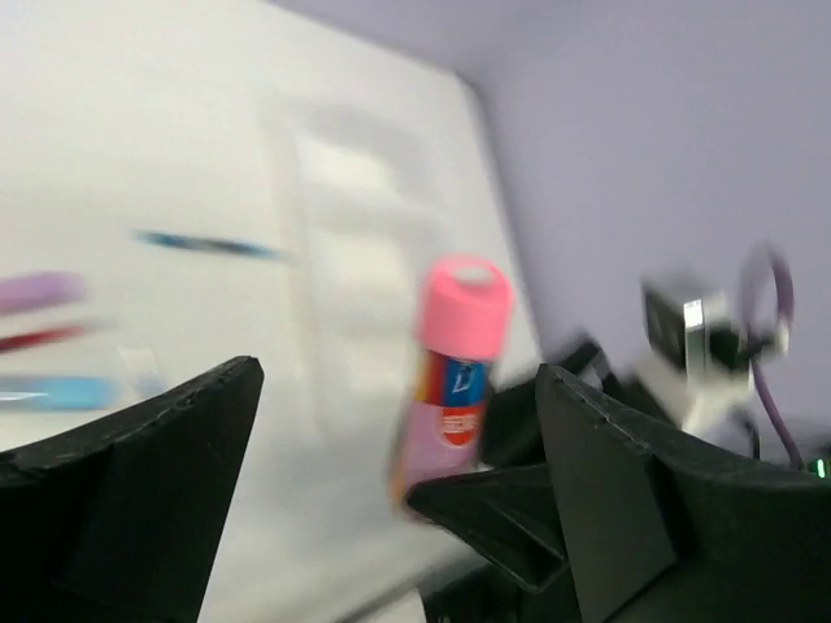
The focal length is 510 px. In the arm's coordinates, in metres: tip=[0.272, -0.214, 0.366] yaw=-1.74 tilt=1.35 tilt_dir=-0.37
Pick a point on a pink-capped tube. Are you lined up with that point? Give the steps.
Pink-capped tube: pixel (469, 295)
Spot straight below the gripper: (107, 463)
Error right in the image ≈ 0.069 m
Error up in the image ≈ 0.057 m
Image right, in the arm's axes = (cos(yaw), sin(yaw)) = (cos(-1.74), sin(-1.74)) = (-0.168, -0.986)
Image up, in the arm's axes = (-sin(yaw), cos(yaw)) = (0.986, -0.168)
Move = error right × image right + error up × image up = 0.069 × (-0.168, -0.986) + 0.057 × (0.986, -0.168) = (0.045, -0.078) m
Target = tip + move = (0.272, -0.214) + (0.045, -0.078) = (0.317, -0.292) m
Length of the move = √(0.045² + (-0.078)²) = 0.090 m
Lined up (within 0.02 m)? 0.090 ≥ 0.02, so no
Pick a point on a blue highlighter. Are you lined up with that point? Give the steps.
Blue highlighter: pixel (21, 392)
Spot straight below the gripper: (107, 463)
Error right in the image ≈ -0.065 m
Error up in the image ≈ 0.043 m
Image right, in the arm's axes = (cos(yaw), sin(yaw)) = (cos(-1.74), sin(-1.74)) = (-0.168, -0.986)
Image up, in the arm's axes = (-sin(yaw), cos(yaw)) = (0.986, -0.168)
Move = error right × image right + error up × image up = -0.065 × (-0.168, -0.986) + 0.043 × (0.986, -0.168) = (0.053, 0.057) m
Target = tip + move = (0.272, -0.214) + (0.053, 0.057) = (0.325, -0.157) m
Length of the move = √(0.053² + 0.057²) = 0.078 m
Lined up (within 0.02 m)? 0.078 ≥ 0.02, so no
